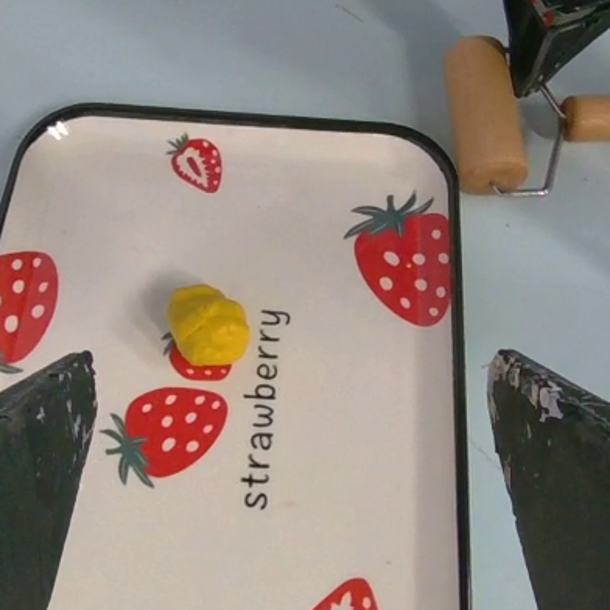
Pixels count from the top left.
the dough real width - 4.4 cm
lens-to-dough distance - 34.0 cm
the strawberry-printed tray seen at (364, 427)–the dough seen at (210, 322) distance - 9.7 cm
